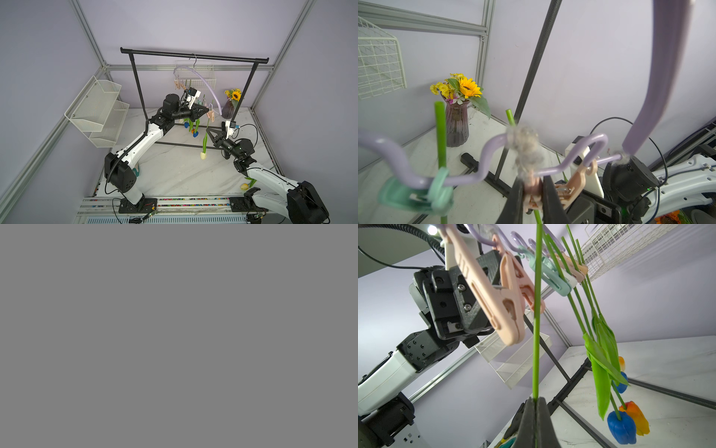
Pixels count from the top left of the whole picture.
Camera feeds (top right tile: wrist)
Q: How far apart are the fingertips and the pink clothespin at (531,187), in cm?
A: 1.3 centimetres
